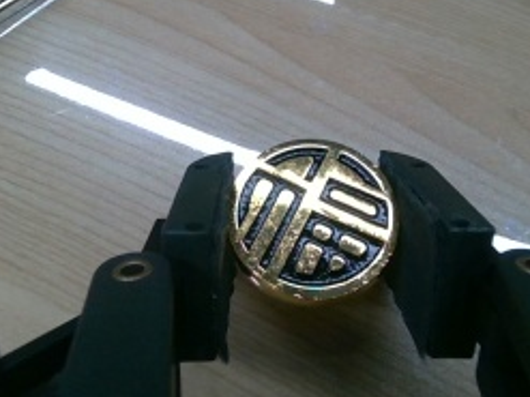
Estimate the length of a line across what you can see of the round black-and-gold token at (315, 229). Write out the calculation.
Real span ≈ 3.1 cm
Edges: (315, 140), (315, 301)
Apparent span = 301 - 140 = 161 px
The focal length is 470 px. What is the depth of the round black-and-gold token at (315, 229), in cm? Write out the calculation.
Distance = focal length * real span / apparent span = 470 * 3.1 / 161 = 9.0 cm
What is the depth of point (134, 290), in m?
0.063
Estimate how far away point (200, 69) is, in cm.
14.1
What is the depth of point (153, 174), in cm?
12.5
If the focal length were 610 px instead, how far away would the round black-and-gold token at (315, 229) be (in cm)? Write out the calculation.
Distance = focal length * real span / apparent span = 610 * 3.1 / 161 = 11.7 cm
